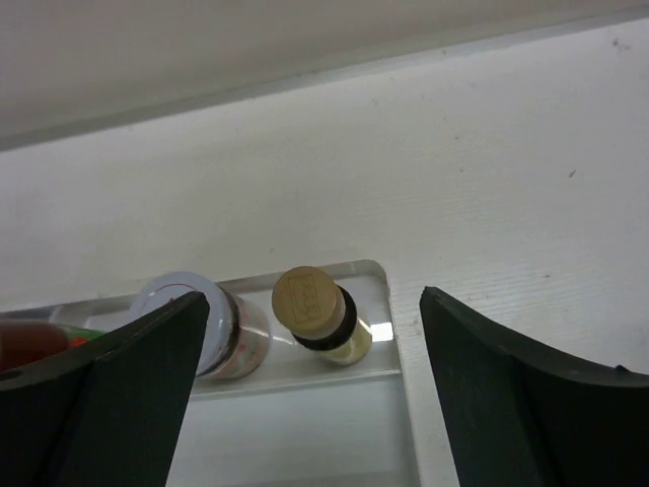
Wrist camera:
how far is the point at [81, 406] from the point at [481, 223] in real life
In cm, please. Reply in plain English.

Straight-line distance, the point at [481, 223] to the point at [81, 406]: 30.0 cm.

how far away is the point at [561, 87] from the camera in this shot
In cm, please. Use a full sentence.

The range from the camera to the point at [561, 87] is 34.5 cm.

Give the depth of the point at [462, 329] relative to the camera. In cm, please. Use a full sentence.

In this image, the depth of the point at [462, 329] is roughly 10.3 cm.

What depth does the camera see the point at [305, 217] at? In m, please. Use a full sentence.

The distance between the lens and the point at [305, 217] is 0.341 m.

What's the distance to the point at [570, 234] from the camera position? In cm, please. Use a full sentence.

The camera sees the point at [570, 234] at a depth of 30.4 cm.

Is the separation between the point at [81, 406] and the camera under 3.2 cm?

No

